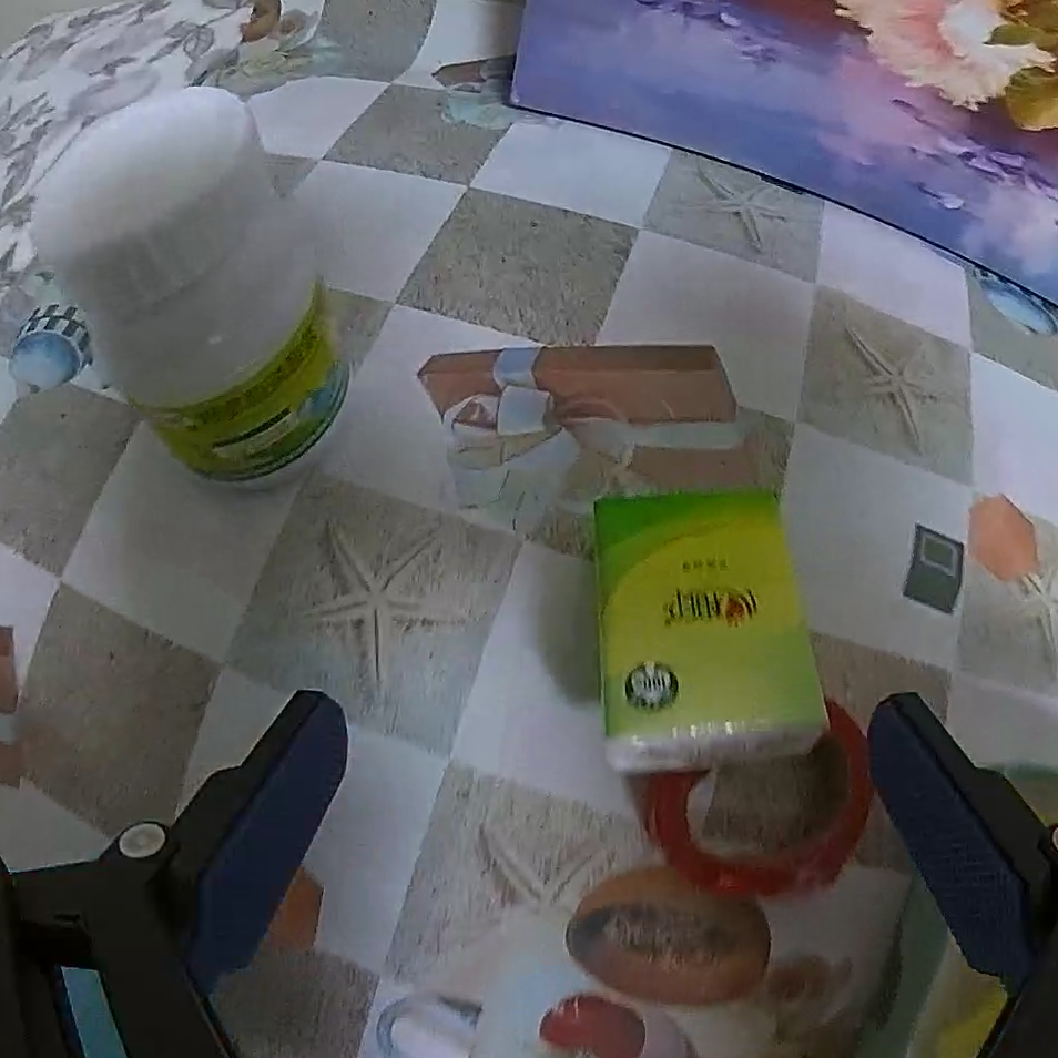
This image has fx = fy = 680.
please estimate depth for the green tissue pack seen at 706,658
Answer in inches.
The depth is 5.5 in.
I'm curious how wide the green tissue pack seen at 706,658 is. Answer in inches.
About 1.8 in.
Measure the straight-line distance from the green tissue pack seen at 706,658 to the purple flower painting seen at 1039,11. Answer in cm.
25.8 cm
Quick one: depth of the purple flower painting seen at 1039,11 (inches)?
Around 6.3 in.
